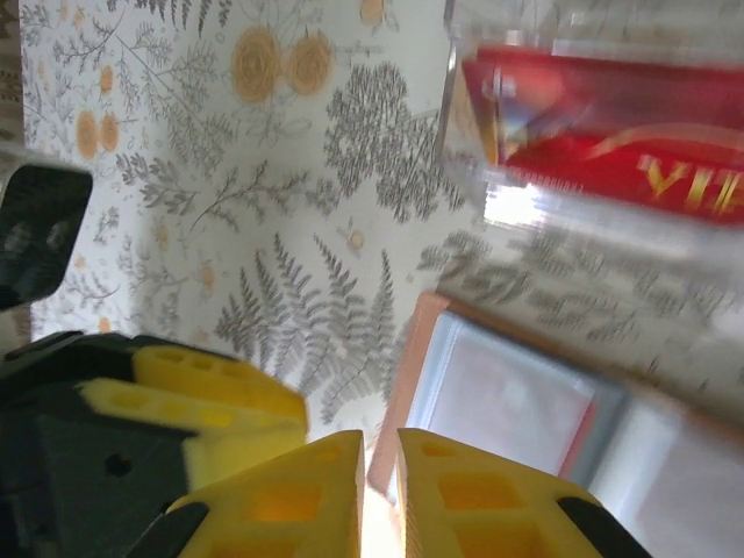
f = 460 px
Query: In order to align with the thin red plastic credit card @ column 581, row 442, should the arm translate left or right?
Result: Right.
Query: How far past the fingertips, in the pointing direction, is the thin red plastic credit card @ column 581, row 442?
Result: 0.043 m.
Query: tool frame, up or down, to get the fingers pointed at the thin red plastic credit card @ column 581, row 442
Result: Down.
